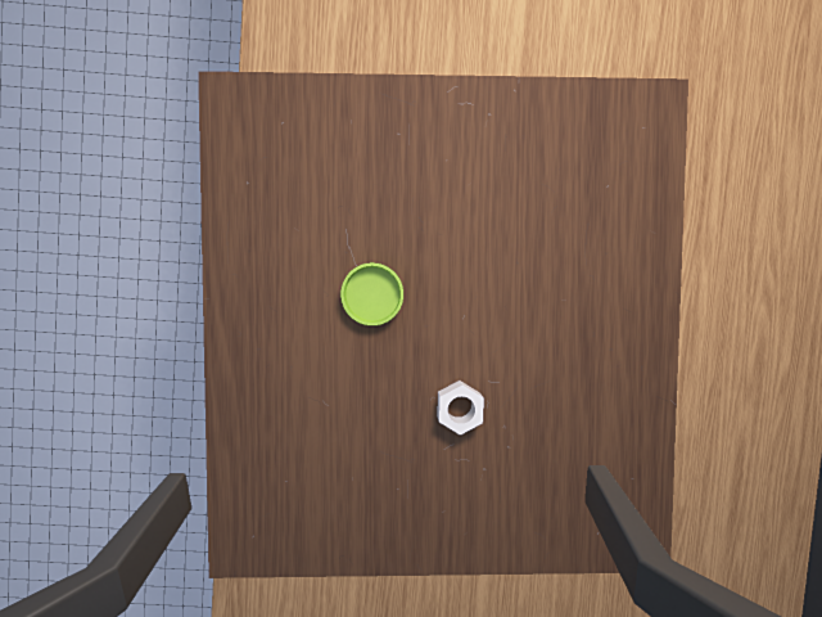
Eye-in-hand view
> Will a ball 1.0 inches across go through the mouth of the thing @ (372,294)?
Yes
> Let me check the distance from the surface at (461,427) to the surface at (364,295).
5.7 inches
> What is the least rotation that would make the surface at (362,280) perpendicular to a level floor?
90°
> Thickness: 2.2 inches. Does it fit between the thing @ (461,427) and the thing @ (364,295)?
Yes
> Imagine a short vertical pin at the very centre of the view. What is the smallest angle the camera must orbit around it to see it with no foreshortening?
86°
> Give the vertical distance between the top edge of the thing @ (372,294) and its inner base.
0.4 inches
